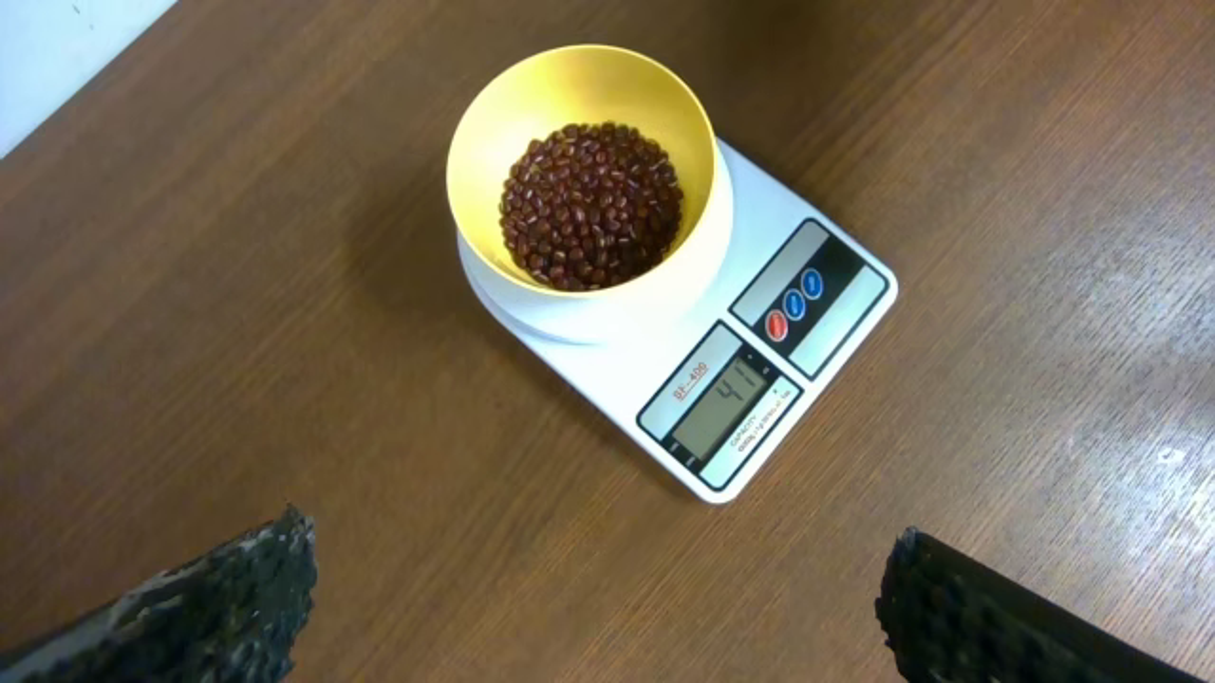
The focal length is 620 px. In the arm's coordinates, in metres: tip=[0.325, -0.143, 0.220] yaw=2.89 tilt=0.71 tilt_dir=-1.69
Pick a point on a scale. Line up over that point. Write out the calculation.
Scale: at (707, 386)
Going straight down, the gripper lands at: (654, 517)
Offset right in the picture ≈ 0.028 m
Offset up in the picture ≈ 0.064 m
Picture right, in the arm's axes = (cos(yaw), sin(yaw)) = (cos(2.89), sin(2.89)) = (-0.969, 0.249)
Picture up, in the arm's axes = (-sin(yaw), cos(yaw)) = (-0.249, -0.969)
Move = offset right × picture right + offset up × picture up = 0.028 × (-0.969, 0.249) + 0.064 × (-0.249, -0.969) = (-0.043, -0.055) m
Target = tip + move = (0.325, -0.143) + (-0.043, -0.055) = (0.282, -0.198) m
Distance to move = √((-0.043)² + (-0.055)²) = 0.070 m
Lined up to begin with (within 0.02 m)? 0.070 ≥ 0.02, so no
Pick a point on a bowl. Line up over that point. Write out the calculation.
Bowl: at (579, 84)
Going straight down, the gripper lands at: (654, 517)
Offset right in the picture ≈ -0.032 m
Offset up in the picture ≈ 0.204 m
Picture right, in the arm's axes = (cos(yaw), sin(yaw)) = (cos(2.89), sin(2.89)) = (-0.969, 0.249)
Picture up, in the arm's axes = (-sin(yaw), cos(yaw)) = (-0.249, -0.969)
Move = offset right × picture right + offset up × picture up = -0.032 × (-0.969, 0.249) + 0.204 × (-0.249, -0.969) = (-0.020, -0.206) m
Target = tip + move = (0.325, -0.143) + (-0.020, -0.206) = (0.305, -0.349) m
Distance to move = √((-0.020)² + (-0.206)²) = 0.207 m
Lined up to begin with (within 0.02 m)? 0.207 ≥ 0.02, so no
